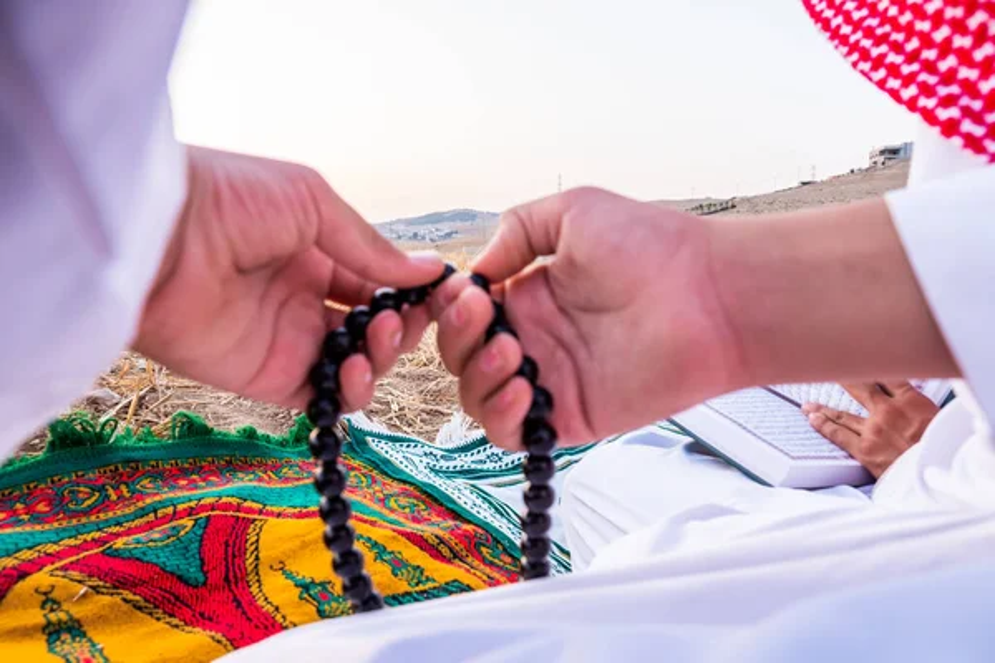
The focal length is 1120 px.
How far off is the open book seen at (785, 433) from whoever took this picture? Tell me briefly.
The open book seen at (785, 433) sits 113.1 centimeters from the camera.
